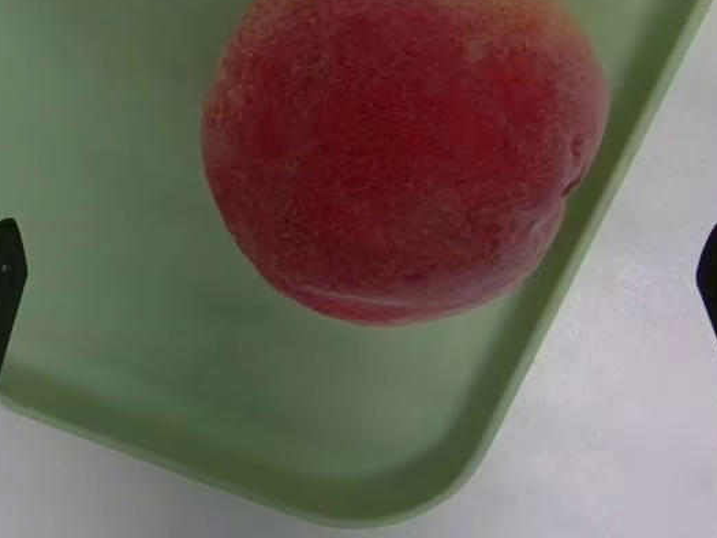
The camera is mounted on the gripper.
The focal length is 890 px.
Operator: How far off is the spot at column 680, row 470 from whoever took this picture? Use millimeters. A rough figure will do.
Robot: 229 mm.
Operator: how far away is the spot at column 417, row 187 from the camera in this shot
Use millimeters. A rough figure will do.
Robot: 134 mm.
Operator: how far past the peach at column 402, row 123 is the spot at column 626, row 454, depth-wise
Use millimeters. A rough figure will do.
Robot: 95 mm.
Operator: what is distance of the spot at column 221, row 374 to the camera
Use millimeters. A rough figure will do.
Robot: 222 mm.
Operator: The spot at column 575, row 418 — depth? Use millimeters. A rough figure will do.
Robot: 226 mm.
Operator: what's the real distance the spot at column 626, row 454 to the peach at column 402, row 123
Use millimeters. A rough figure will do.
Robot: 132 mm.
